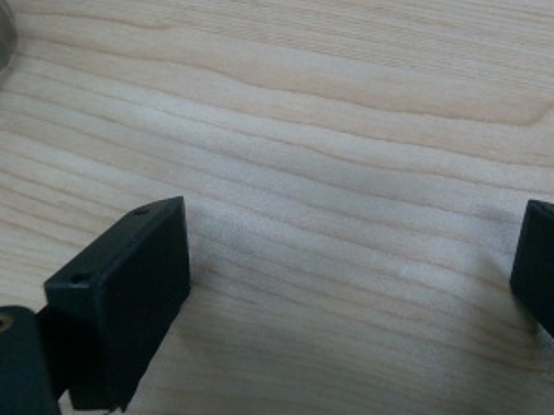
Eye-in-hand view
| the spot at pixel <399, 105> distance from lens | 12.4cm |
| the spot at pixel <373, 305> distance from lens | 9.7cm |
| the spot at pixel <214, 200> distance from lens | 11.3cm |
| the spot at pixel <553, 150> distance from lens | 11.2cm |
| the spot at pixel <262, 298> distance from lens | 10.0cm |
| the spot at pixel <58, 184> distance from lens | 12.0cm |
